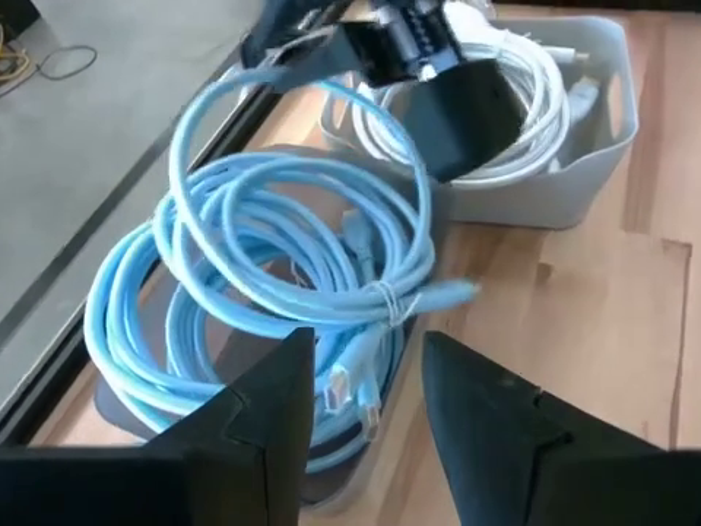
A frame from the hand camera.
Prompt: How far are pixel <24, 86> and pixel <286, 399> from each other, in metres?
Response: roughly 3.307 metres

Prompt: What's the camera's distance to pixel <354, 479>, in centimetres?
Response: I'd say 26.5 centimetres.

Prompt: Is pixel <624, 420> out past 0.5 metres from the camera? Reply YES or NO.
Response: NO

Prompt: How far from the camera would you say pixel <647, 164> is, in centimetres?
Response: Looks like 35.2 centimetres.

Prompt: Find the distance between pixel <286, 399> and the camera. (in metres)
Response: Roughly 0.072 metres from the viewpoint.

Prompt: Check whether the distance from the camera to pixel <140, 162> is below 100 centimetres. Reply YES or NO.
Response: NO

